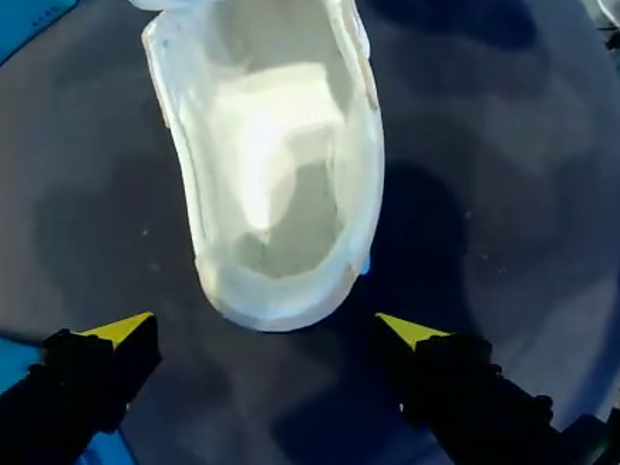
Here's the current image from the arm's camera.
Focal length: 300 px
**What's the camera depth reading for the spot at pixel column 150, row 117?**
20 centimetres

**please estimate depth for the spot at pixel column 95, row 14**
20 centimetres

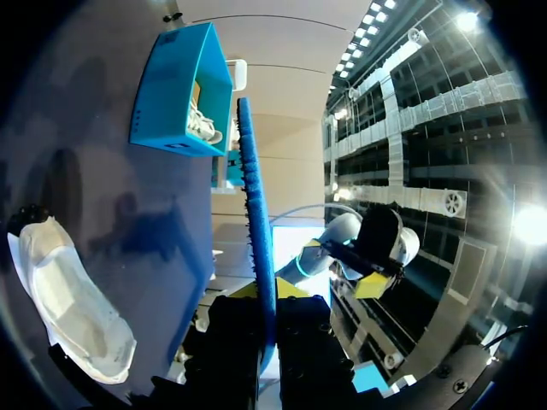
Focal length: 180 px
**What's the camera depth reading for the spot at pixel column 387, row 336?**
333 centimetres

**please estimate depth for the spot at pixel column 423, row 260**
298 centimetres

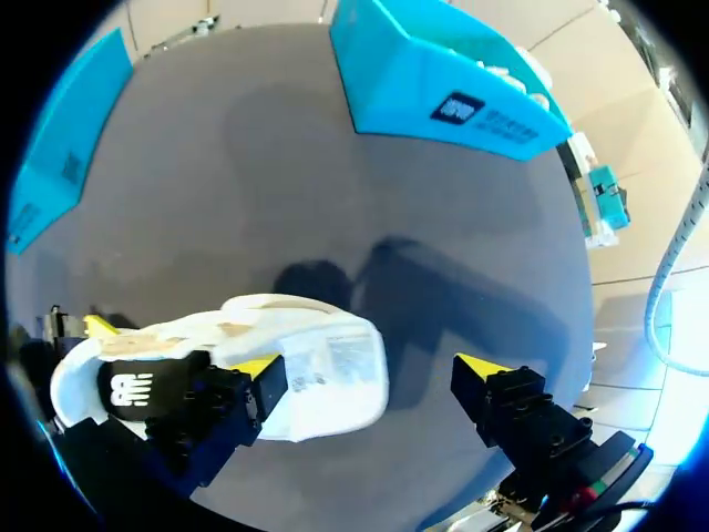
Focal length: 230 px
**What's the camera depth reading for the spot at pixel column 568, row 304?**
38 centimetres

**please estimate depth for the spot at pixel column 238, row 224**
19 centimetres

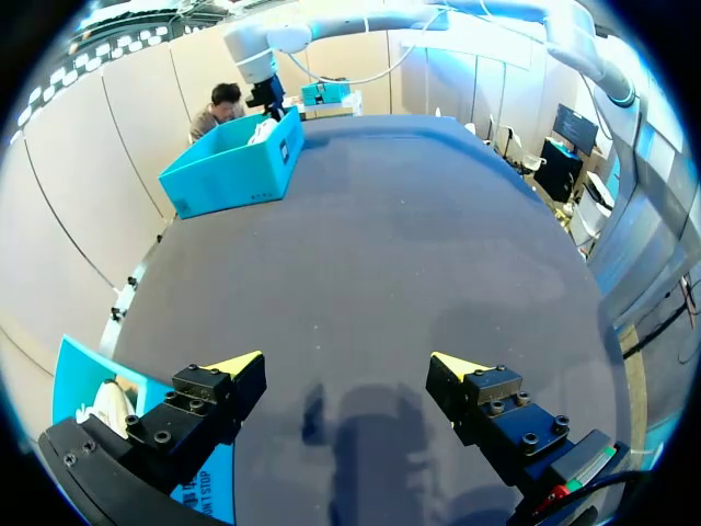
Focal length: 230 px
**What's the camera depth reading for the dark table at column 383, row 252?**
35 centimetres

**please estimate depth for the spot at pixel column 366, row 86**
175 centimetres

